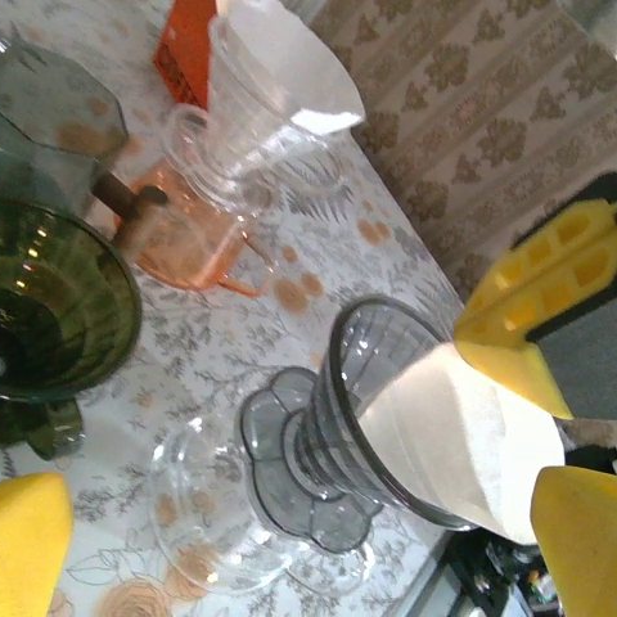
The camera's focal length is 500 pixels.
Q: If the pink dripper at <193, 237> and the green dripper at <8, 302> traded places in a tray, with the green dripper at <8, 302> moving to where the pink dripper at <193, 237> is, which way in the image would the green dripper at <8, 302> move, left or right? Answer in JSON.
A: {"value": "right"}
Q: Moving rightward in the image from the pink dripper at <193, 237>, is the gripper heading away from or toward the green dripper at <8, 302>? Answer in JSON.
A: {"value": "away from"}
